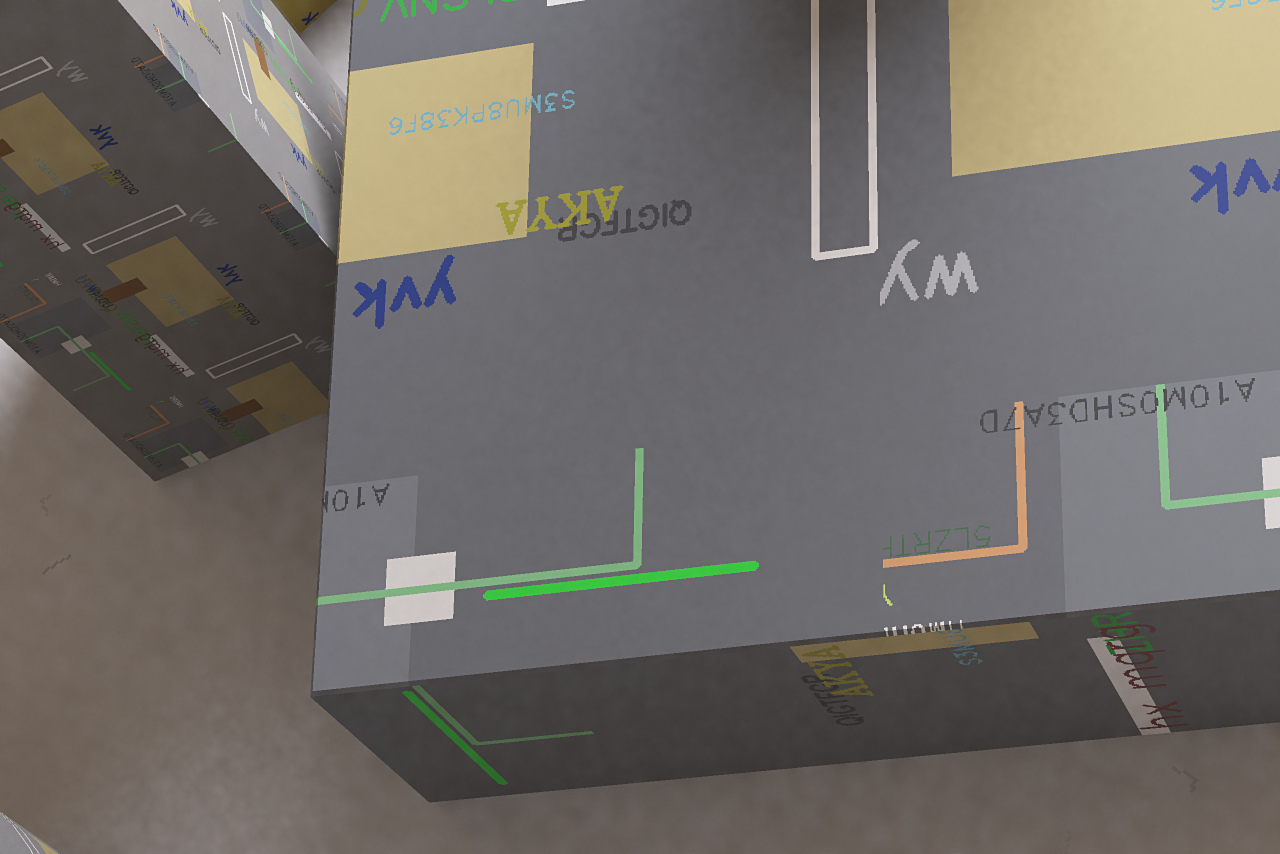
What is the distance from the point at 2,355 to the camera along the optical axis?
845mm

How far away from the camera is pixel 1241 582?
65.4cm

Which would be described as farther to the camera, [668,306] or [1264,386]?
[668,306]

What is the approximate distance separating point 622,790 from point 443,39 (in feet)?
0.527

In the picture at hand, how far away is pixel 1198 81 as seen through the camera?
0.700 m

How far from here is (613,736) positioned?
723 mm

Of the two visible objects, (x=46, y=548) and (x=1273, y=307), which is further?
(x=46, y=548)

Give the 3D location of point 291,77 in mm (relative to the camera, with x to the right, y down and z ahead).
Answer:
(-75, -75, 783)

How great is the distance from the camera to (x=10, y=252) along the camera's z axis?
727 mm

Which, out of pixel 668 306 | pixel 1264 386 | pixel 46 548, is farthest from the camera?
pixel 46 548

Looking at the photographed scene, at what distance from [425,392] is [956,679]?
12.2 centimetres

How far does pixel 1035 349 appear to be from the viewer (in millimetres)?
687

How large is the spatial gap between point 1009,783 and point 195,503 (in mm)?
201

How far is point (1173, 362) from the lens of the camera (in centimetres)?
67.7

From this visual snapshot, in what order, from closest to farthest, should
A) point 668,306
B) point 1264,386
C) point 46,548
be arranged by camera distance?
point 1264,386 → point 668,306 → point 46,548

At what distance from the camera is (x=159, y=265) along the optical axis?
745 millimetres

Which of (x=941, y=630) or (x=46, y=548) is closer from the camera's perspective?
(x=941, y=630)

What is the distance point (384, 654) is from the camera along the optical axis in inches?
27.72

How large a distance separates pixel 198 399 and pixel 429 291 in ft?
0.264

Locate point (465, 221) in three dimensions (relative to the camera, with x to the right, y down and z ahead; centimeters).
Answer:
(-3.6, -4.2, 74.0)

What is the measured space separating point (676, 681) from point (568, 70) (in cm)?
13.4

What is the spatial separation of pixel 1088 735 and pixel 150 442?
22.1cm

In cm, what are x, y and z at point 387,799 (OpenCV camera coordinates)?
(-5.3, 7.8, 76.5)
